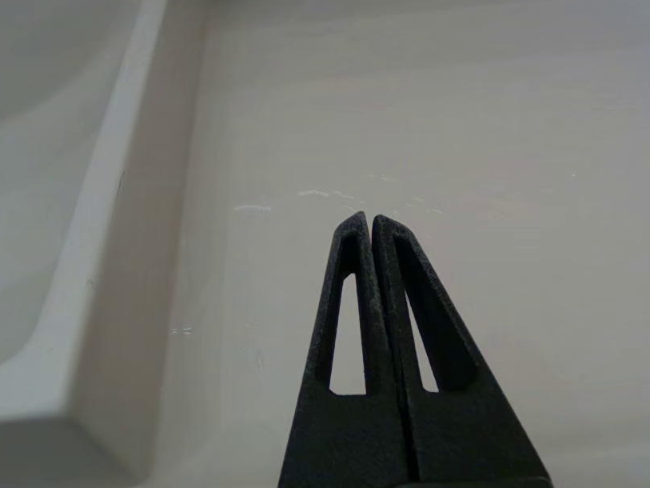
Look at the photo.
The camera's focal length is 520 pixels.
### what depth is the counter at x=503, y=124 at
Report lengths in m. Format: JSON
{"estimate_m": 0.290}

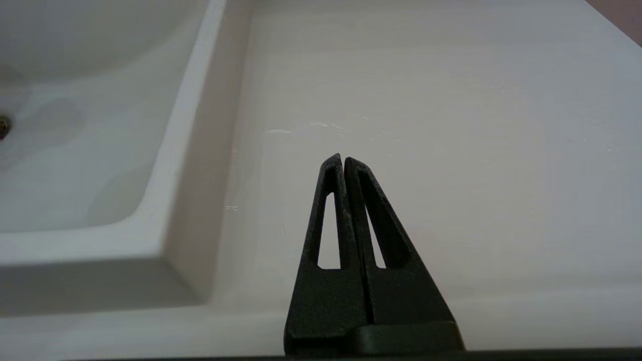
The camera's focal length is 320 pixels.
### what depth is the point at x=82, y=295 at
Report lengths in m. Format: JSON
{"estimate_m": 0.171}

